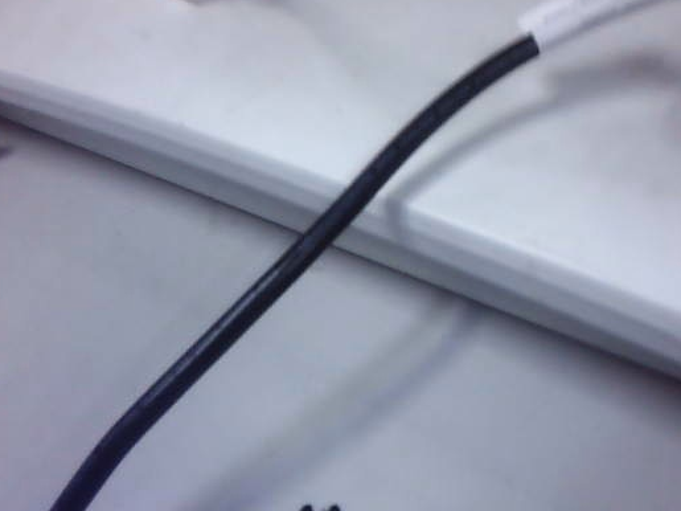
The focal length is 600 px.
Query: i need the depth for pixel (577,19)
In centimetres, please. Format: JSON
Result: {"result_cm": 15.8}
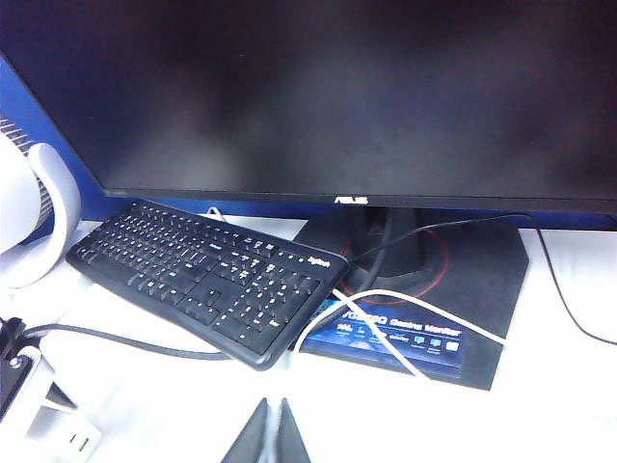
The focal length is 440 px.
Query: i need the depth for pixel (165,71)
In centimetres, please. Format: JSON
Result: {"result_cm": 34.3}
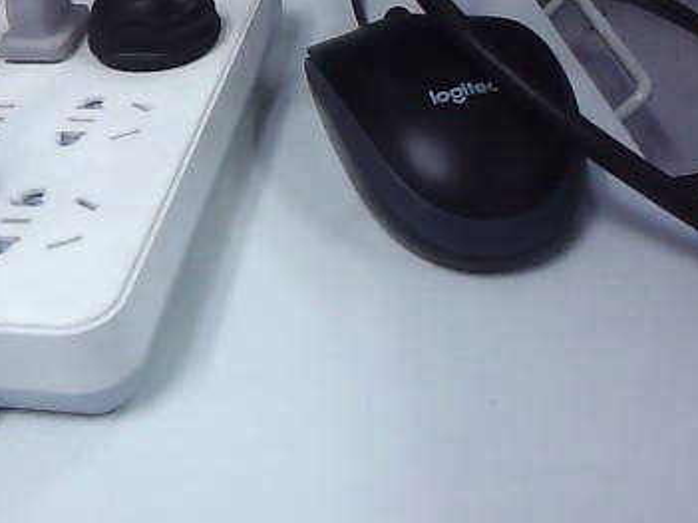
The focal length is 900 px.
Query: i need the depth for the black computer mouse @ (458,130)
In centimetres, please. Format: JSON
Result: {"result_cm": 21.7}
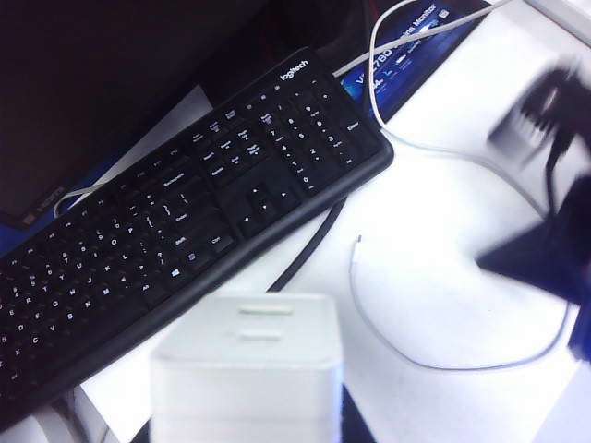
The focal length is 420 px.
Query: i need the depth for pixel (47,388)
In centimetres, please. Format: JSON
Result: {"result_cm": 35.5}
